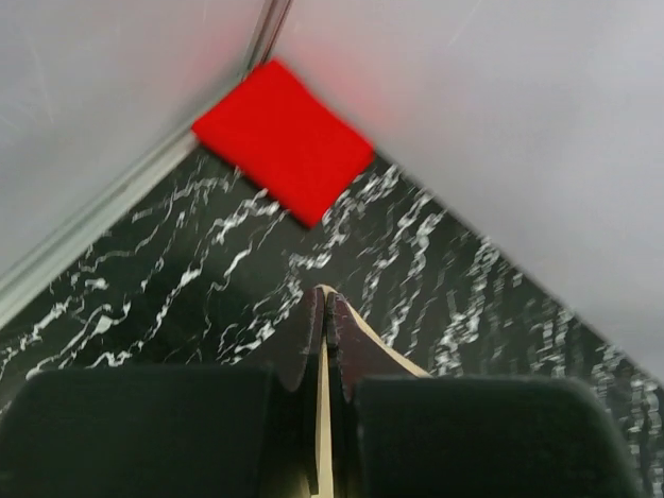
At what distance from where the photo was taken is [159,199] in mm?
546

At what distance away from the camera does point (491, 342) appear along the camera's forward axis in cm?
70.7

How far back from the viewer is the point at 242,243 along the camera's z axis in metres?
0.57

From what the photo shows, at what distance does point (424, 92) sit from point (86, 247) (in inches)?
20.28

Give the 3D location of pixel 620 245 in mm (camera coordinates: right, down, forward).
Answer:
(476, -5, 675)

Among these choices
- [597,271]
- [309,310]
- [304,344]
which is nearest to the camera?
[304,344]

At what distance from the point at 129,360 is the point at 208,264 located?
148 mm

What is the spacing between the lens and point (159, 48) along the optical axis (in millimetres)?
435

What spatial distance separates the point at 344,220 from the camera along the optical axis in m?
0.67

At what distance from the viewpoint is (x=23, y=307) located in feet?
1.43

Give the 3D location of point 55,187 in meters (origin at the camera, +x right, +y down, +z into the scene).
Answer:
(-0.291, -0.065, 0.431)

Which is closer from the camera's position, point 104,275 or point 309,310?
point 309,310

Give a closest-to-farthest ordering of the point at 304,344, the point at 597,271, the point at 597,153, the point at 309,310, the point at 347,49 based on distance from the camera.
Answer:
the point at 304,344
the point at 309,310
the point at 597,153
the point at 347,49
the point at 597,271

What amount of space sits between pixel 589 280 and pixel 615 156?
27.6 cm

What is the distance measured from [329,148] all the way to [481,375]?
44.7cm

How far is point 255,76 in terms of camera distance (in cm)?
67.6

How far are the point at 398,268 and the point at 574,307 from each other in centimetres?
41.3

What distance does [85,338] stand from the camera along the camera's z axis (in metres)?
0.45

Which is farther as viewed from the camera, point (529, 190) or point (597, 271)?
point (597, 271)

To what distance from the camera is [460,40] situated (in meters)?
0.56

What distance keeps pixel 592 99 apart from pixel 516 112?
0.305ft

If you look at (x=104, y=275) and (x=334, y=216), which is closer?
(x=104, y=275)

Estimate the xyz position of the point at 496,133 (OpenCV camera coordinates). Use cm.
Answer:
(25.1, -17.7, 63.0)
